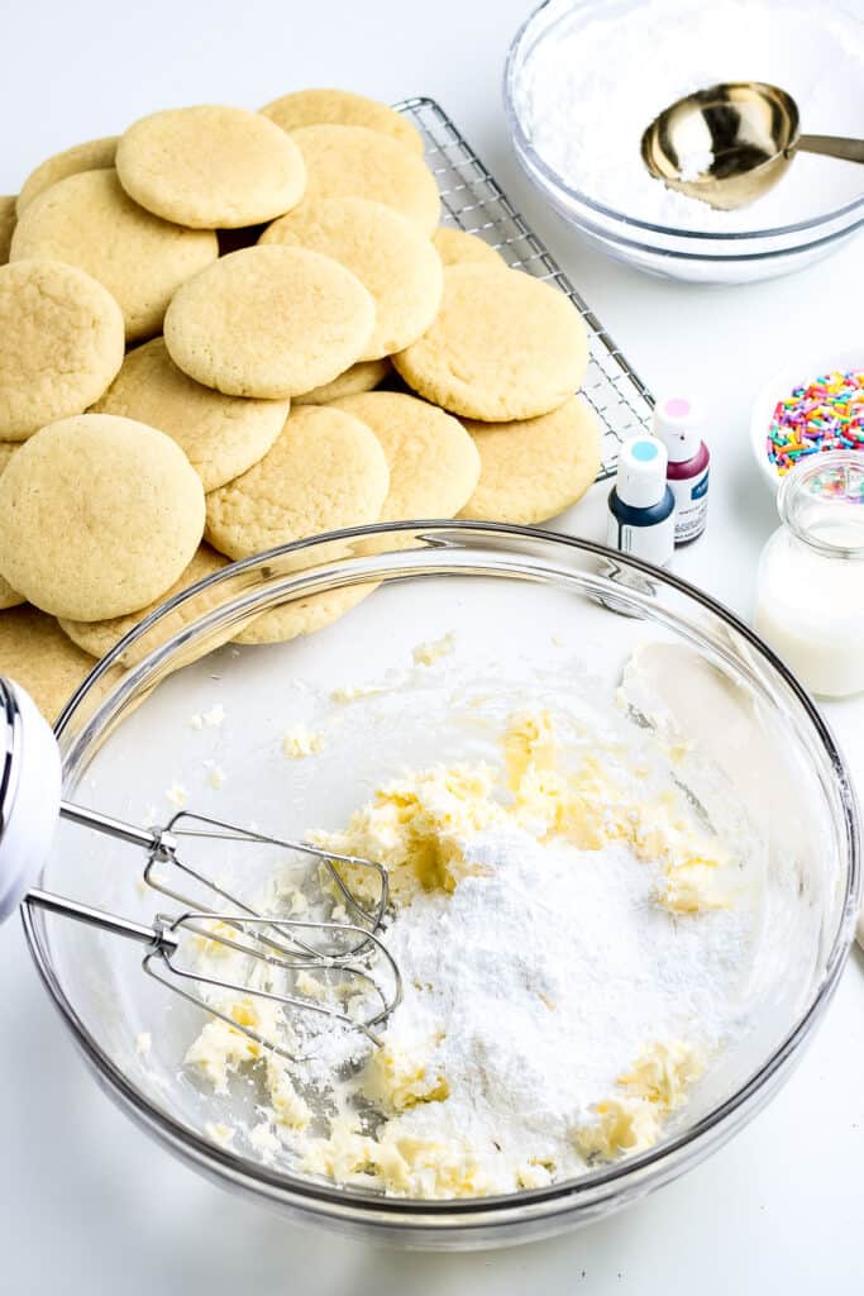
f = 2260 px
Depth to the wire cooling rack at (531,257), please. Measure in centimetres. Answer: roughly 94 centimetres
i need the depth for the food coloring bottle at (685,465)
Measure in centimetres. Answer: roughly 83 centimetres
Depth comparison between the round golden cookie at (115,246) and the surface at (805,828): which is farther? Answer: the round golden cookie at (115,246)
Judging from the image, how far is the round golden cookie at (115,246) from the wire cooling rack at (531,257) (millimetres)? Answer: roughly 179 millimetres
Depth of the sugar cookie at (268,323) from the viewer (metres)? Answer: roughly 0.83 metres
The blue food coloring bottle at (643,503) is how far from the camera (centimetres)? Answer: roughly 81 centimetres
